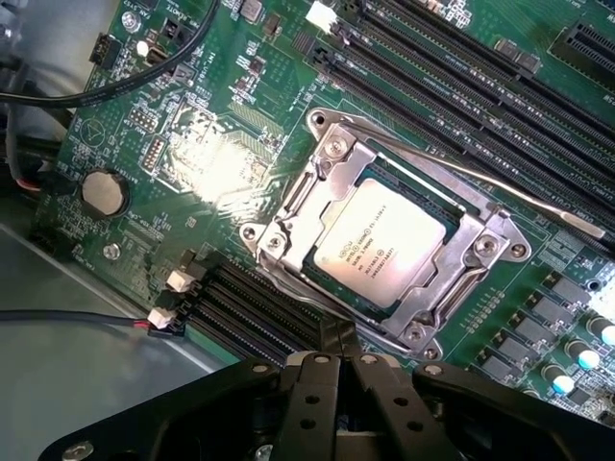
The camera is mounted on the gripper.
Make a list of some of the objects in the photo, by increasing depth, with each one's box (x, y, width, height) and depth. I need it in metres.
- metal screw: [424, 365, 19, 11]; 0.106 m
- black cable: [0, 0, 221, 109]; 0.132 m
- black memory slot: [379, 0, 236, 151]; 0.134 m
- black memory slot: [359, 12, 256, 164]; 0.135 m
- black memory slot: [343, 36, 272, 180]; 0.138 m
- cylindrical capacitor: [587, 316, 28, 30]; 0.142 m
- black cable: [0, 309, 147, 18]; 0.143 m
- cylindrical capacitor: [565, 340, 35, 30]; 0.143 m
- metal screw: [474, 235, 25, 22]; 0.144 m
- cylindrical capacitor: [542, 364, 33, 31]; 0.147 m
- metal screw: [511, 244, 16, 14]; 0.147 m
- metal screw: [121, 12, 20, 22]; 0.153 m
- green motherboard: [33, 0, 582, 419]; 0.160 m
- metal screw: [103, 243, 18, 17]; 0.179 m

